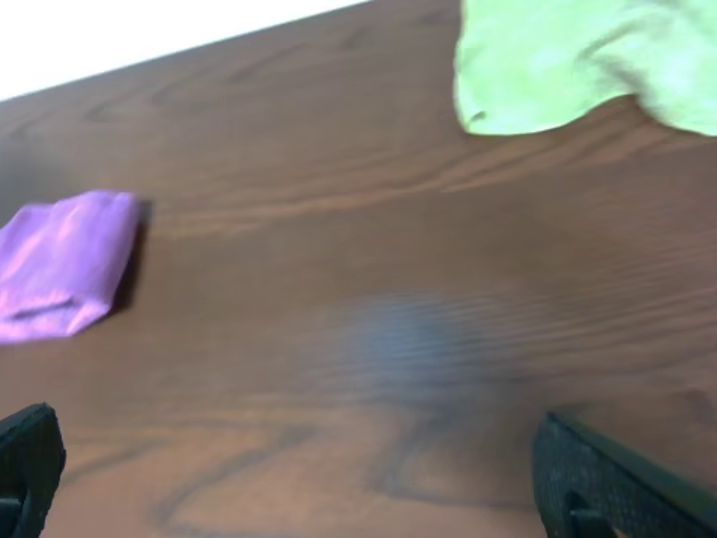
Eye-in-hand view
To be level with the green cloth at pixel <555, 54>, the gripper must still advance 14.1 inches.
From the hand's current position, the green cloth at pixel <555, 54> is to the right.
